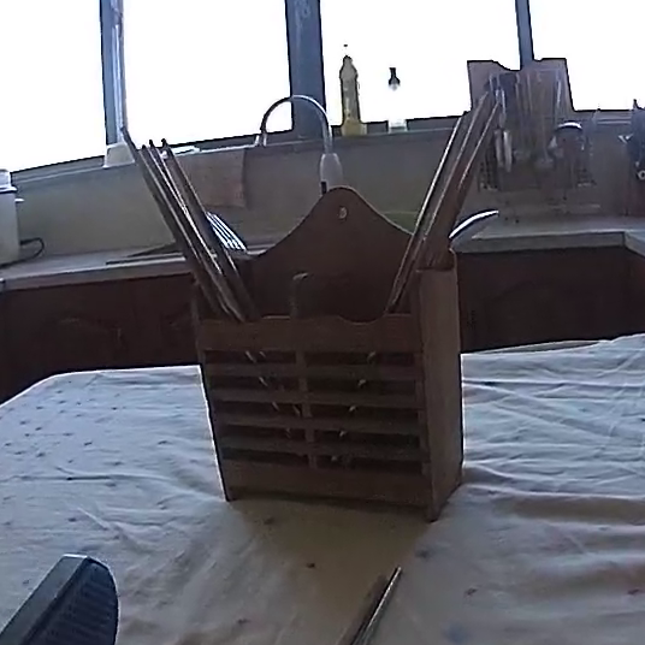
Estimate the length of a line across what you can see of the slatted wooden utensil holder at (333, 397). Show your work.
True span ≈ 18.7 cm
Edge pixels: (322, 197), (332, 500)
Apparent span = √((332 - 322)² + (500 - 197)²) = 303 px
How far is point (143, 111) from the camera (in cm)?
220.6
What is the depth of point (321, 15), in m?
2.09
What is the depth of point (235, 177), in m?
2.01
